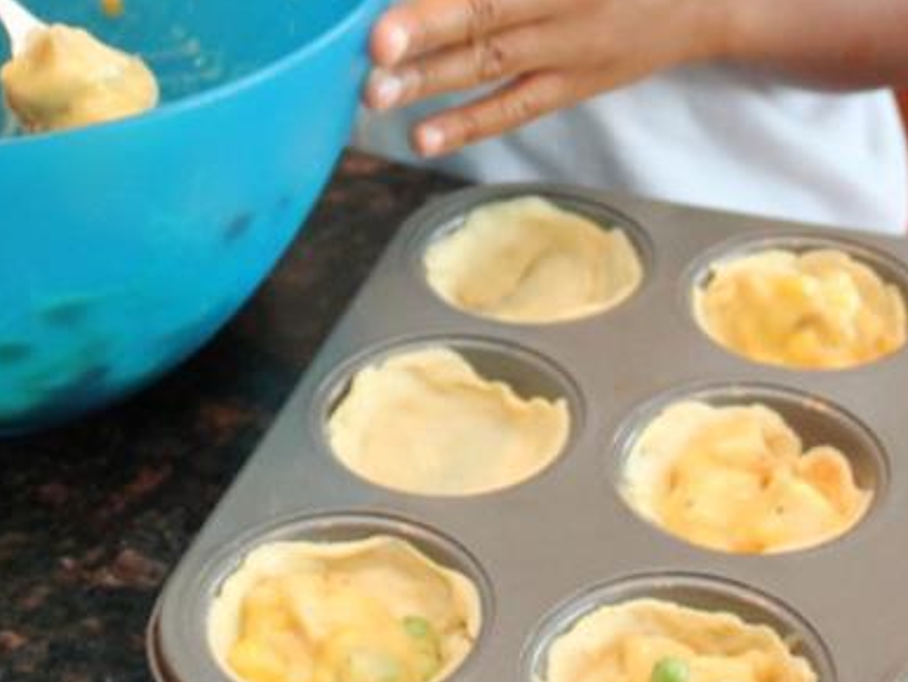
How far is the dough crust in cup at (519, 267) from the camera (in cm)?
92.7
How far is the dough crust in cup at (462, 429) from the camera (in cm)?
82.7
